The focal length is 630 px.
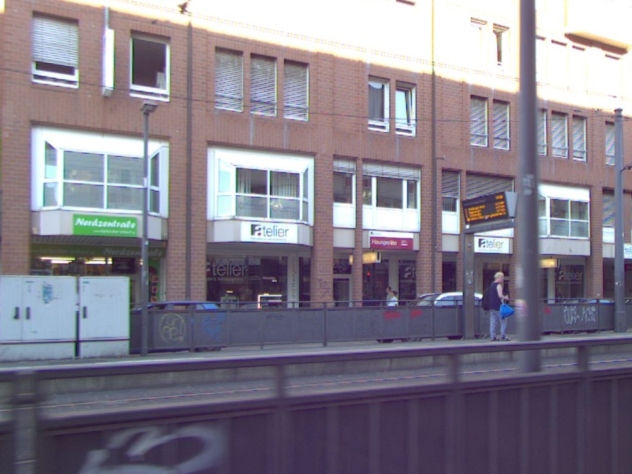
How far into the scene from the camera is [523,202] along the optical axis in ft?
8.95

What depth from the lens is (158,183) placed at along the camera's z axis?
21975 millimetres

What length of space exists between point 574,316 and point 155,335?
11235mm

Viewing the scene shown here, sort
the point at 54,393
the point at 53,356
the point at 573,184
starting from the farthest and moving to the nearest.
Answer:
the point at 573,184, the point at 53,356, the point at 54,393

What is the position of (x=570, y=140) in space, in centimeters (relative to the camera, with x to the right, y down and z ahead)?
(1240, -451, 3003)

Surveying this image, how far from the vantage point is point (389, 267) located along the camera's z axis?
94.5ft

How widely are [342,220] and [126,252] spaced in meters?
7.97

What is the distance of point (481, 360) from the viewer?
12267mm

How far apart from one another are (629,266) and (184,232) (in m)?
30.0

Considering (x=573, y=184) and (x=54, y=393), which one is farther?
(x=573, y=184)

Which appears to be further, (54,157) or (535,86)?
(54,157)

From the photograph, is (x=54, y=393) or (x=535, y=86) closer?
(x=535, y=86)

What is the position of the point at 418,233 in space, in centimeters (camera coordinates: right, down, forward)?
(422, -13, 2581)

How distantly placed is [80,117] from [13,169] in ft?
8.15

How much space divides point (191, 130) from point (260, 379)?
1357 centimetres

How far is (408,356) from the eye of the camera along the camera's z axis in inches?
477

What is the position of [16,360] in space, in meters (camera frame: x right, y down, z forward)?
(-4.88, 1.97, 10.98)

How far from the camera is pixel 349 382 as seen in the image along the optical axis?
965 centimetres

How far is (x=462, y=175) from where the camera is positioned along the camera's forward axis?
88.9ft

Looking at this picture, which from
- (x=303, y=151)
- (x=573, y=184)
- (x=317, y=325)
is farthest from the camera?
(x=573, y=184)

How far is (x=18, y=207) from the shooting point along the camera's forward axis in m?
20.0

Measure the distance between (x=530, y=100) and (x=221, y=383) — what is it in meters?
8.32

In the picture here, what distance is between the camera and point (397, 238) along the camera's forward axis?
1000 inches
